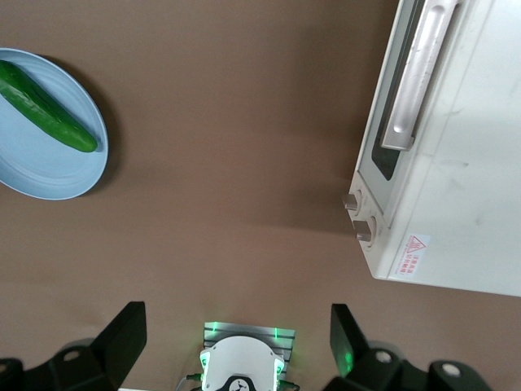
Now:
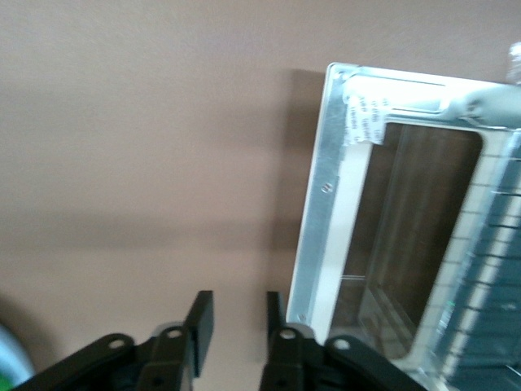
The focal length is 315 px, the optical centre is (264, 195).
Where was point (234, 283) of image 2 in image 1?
[229, 84]
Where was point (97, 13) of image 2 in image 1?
out of view
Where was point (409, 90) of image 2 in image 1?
out of view
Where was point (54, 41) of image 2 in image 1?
out of view
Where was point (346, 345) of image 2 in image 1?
on the gripper
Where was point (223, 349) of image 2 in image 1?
[221, 139]
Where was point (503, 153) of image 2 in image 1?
out of view
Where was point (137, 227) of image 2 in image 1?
[169, 35]
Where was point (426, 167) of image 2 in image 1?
out of view
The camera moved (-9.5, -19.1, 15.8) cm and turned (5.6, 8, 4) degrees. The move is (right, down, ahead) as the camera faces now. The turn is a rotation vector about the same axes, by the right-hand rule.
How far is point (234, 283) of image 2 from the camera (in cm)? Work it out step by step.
In image 1: (229, 84)
Lens distortion: small
With the camera's turn undone = (229, 84) rotated by (-5.6, -8, -4) degrees = (178, 119)
Parallax in y = 119 - 283 = -164 px
Pixels from centre = 119 - 195 = -76 px
Depth = (focal length * move down - pixels from centre * move ahead) / parallax = (315 * (-19.1) - (-76) * 15.8) / (-164) = (-6016.5 - (-1200.8)) / (-164) = -4815.7 / (-164) = 29.4 cm
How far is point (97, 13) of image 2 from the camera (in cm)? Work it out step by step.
In image 1: out of view, so can't triangulate
Estimated depth: about 20.4 cm
